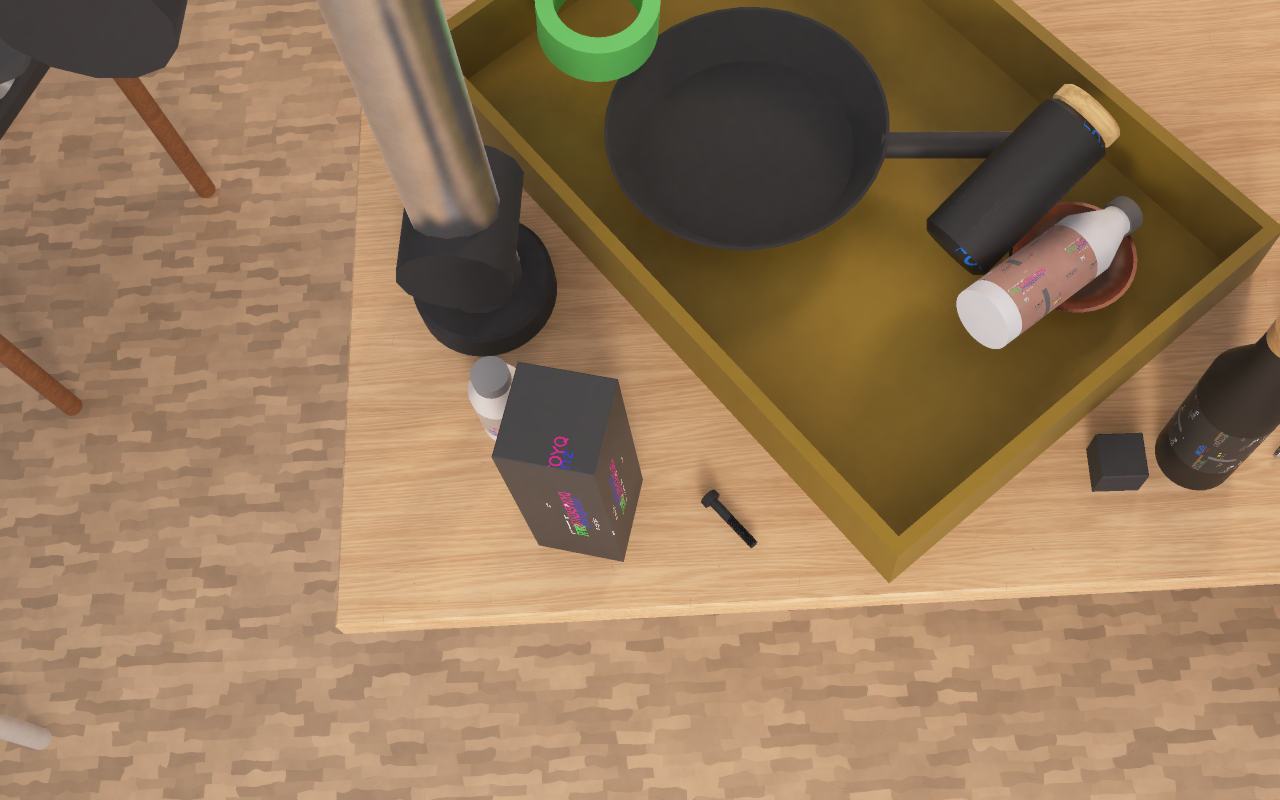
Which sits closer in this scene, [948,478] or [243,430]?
[948,478]

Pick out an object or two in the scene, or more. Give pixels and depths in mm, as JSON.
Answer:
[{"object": "box", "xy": [570, 460], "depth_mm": 900}, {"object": "jar", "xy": [1023, 179], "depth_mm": 1057}]

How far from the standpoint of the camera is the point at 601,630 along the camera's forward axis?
180.1cm

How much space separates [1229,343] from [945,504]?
29.9 centimetres

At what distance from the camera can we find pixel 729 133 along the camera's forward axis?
3.993 feet

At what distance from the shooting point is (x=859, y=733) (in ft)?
5.662

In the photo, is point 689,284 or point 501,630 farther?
point 501,630

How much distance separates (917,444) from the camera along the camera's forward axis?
1.100 m

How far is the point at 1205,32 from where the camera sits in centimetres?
122.4

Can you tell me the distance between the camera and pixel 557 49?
3.833ft

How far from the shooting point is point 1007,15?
3.817 ft

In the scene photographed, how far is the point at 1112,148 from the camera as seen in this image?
116.3cm

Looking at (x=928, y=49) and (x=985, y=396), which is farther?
(x=928, y=49)

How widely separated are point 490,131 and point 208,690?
0.978m

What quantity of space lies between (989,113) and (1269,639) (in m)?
0.893

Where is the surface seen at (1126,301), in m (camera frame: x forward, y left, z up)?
(1.131, -0.395, 0.080)

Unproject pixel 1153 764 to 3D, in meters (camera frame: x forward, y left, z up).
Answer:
(1.684, -0.621, -0.441)

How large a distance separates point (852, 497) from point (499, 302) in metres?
0.311
